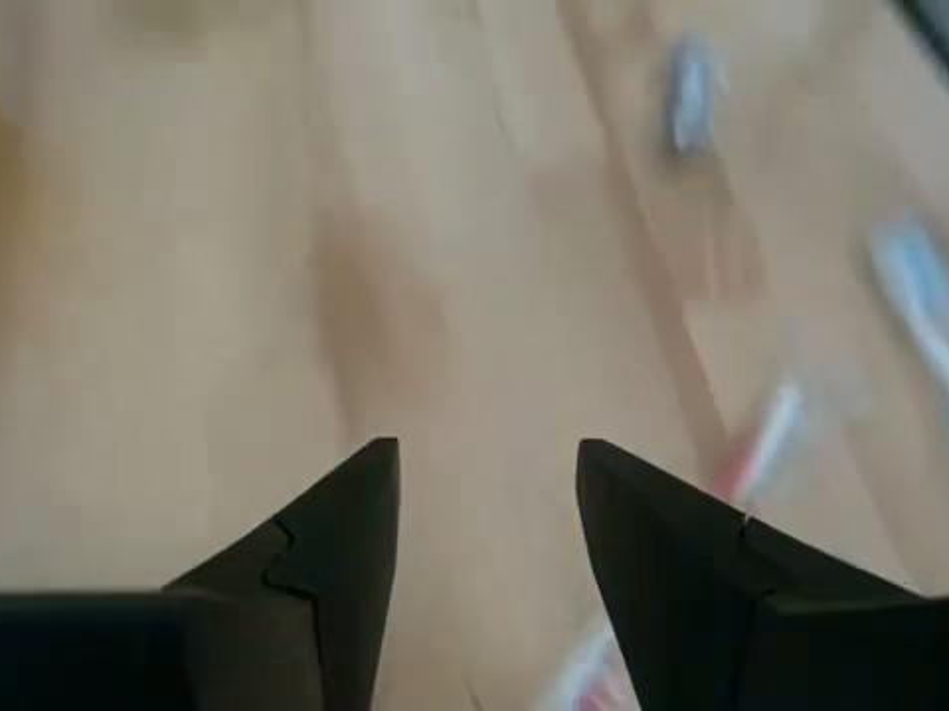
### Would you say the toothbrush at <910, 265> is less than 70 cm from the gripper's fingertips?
Yep.

